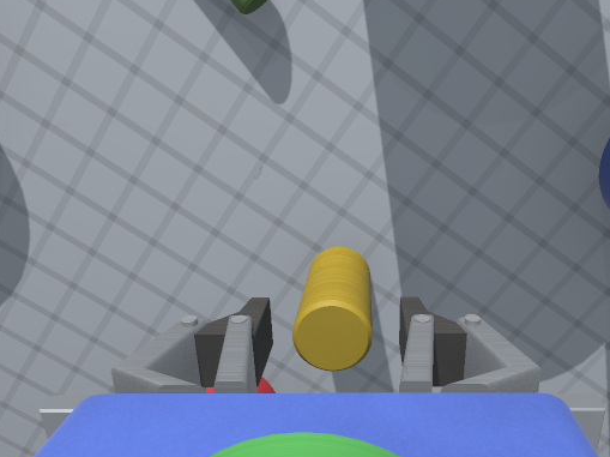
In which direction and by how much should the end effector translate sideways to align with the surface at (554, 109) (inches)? right 3.1 in
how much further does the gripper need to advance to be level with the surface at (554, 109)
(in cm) 3.2 cm
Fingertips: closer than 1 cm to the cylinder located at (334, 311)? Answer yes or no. no
